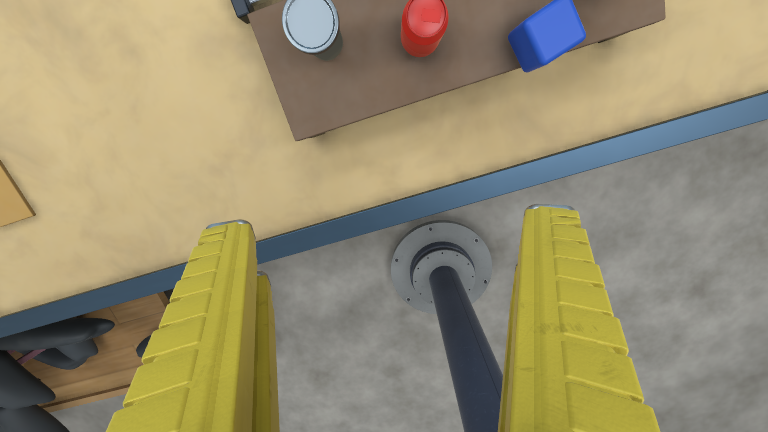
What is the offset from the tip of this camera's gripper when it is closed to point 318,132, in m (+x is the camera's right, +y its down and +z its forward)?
(-0.113, -0.158, 0.357)

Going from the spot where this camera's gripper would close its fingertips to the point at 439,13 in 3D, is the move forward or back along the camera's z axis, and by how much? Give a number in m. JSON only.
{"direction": "forward", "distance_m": 0.221}

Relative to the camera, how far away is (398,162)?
60.8 centimetres

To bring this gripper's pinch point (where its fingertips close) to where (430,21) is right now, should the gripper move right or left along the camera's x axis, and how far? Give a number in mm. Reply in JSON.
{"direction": "right", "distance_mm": 57}

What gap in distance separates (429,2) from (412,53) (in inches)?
3.20

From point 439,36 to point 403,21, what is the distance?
5.0cm

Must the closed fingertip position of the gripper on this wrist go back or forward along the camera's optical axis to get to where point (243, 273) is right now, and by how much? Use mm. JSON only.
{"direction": "back", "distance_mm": 44}

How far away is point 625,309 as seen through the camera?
1.67 metres

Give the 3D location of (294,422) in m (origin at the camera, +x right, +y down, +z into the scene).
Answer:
(-0.597, 1.378, 1.980)

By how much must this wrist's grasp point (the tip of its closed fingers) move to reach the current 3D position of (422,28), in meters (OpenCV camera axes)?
(0.047, -0.253, 0.228)

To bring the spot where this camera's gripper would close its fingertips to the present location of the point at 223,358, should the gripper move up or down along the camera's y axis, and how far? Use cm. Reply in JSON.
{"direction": "down", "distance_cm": 1.8}

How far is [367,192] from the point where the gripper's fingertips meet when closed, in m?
0.49

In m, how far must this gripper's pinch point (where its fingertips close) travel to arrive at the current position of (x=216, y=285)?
0.07

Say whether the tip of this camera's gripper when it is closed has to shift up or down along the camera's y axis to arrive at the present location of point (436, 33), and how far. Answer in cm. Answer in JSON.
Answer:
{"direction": "up", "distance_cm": 24.6}

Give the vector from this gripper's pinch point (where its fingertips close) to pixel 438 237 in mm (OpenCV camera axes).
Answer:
(280, 94, 1387)

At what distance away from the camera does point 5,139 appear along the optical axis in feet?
2.04

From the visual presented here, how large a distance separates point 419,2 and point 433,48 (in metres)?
0.07

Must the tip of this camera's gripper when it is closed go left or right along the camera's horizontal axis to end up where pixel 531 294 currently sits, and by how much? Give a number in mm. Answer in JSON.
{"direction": "right", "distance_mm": 40}

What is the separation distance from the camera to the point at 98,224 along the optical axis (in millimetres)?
668

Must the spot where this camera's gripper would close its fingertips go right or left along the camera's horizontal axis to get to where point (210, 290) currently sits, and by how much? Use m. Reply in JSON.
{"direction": "left", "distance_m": 0.056}
